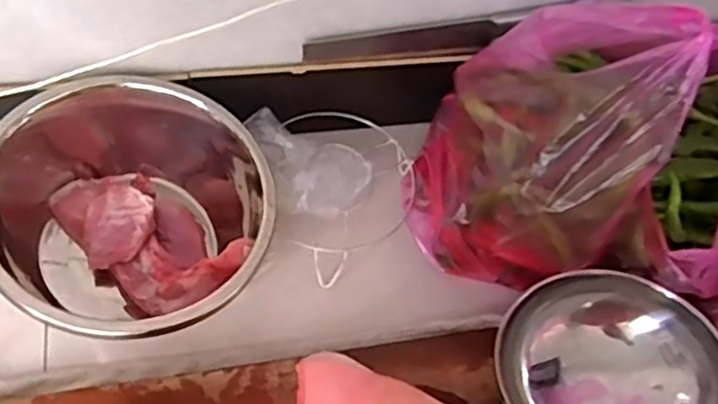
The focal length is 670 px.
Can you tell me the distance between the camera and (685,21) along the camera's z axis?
1.483 feet

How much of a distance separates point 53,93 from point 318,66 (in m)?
0.236

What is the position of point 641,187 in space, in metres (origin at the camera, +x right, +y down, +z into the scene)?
(0.193, -0.010, 0.477)

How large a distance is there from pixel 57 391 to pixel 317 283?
242mm

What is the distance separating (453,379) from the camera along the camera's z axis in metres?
0.557

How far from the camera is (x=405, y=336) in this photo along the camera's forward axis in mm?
599

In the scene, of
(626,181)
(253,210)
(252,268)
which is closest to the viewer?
(626,181)

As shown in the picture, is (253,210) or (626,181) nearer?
(626,181)

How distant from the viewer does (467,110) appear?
58.0 centimetres

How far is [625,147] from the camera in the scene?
477 mm

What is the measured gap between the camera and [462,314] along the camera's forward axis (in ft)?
2.033

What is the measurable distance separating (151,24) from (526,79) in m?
0.311

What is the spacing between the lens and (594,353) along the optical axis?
0.546 m

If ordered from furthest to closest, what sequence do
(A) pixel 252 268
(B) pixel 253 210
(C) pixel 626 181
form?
(B) pixel 253 210 > (A) pixel 252 268 > (C) pixel 626 181

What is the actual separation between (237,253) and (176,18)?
206 mm

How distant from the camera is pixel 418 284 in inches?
24.35

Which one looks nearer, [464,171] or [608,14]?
[608,14]

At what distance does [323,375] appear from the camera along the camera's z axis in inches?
20.28

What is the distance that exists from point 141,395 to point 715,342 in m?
0.440

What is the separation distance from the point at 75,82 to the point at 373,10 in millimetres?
268

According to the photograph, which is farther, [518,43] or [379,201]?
[379,201]

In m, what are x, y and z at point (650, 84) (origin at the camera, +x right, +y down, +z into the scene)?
(0.189, -0.076, 0.457)

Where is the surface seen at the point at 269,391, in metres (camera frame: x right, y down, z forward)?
(-0.072, 0.154, 0.531)
